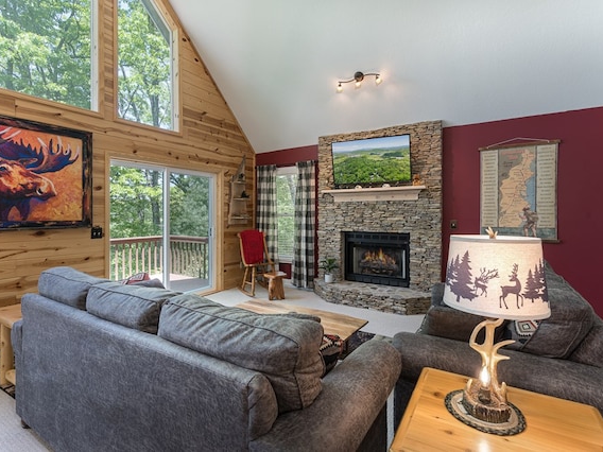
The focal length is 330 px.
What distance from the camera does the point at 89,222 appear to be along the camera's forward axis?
363 cm

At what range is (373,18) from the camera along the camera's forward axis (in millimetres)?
3691

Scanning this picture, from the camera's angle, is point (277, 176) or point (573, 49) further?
point (277, 176)

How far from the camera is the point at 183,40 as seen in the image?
15.7 ft

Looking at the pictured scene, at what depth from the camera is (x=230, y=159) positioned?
18.3 feet

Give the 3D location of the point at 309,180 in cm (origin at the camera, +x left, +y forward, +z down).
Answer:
(-13, 558, -77)

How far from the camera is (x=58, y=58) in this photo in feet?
11.5

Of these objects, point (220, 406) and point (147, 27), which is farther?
point (147, 27)

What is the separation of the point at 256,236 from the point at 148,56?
303 cm

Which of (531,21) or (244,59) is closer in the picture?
(531,21)

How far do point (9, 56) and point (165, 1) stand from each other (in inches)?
87.5

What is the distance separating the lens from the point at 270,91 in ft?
16.5

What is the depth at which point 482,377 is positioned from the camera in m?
1.22

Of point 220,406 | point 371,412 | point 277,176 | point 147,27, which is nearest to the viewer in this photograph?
point 220,406

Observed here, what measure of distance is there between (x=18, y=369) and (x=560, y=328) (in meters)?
2.89

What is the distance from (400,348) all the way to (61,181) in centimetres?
362

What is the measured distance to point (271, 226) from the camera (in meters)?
5.98

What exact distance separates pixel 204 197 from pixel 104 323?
13.2 feet

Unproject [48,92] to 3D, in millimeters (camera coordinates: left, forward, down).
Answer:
(2671, 3364, -1405)

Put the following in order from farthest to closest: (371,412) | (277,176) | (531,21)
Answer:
1. (277,176)
2. (531,21)
3. (371,412)

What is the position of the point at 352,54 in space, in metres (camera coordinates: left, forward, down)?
(-0.64, 4.10, -2.15)

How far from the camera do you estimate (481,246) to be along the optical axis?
1093 mm

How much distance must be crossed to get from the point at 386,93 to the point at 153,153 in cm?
323
